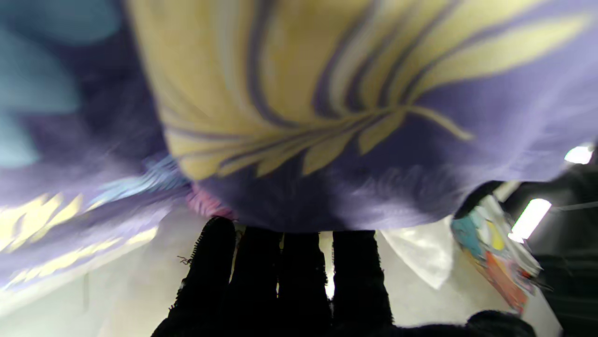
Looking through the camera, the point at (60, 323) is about 46.8 cm away.
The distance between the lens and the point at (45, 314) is 46.1 cm.
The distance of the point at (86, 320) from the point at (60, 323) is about 3.9 cm.
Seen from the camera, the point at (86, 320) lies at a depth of 48.9 cm.
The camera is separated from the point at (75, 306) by 49.0 cm.
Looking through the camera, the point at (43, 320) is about 45.7 cm away.
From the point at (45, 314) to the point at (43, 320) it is 1.0 cm.
